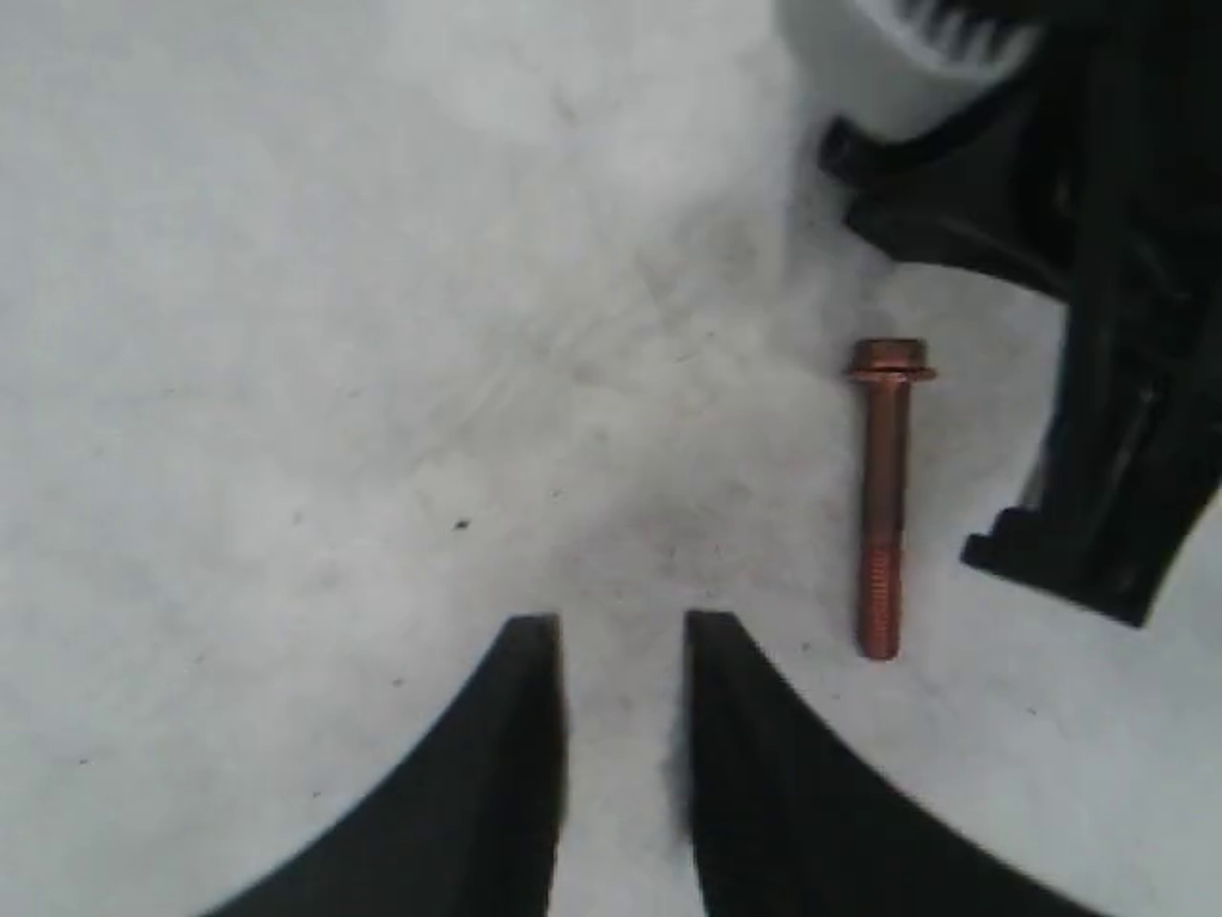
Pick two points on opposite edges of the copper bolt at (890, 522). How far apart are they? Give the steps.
Physical size ≈ 7.9 cm
Endpoints: (890, 339), (890, 660)
Apparent size = 660 − 339 = 321 px
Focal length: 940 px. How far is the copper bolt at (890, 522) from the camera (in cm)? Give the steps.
Distance from the camera = focal length × physical size ÷ apparent size = 940 × 7.9 ÷ 321 = 23.1 cm
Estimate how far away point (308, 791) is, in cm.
20.3
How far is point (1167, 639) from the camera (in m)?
0.26
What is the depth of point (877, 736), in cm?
23.7
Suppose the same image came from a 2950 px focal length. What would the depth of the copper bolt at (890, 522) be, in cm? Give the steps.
Distance from the camera = focal length × physical size ÷ apparent size = 2950 × 7.9 ÷ 321 = 72.6 cm
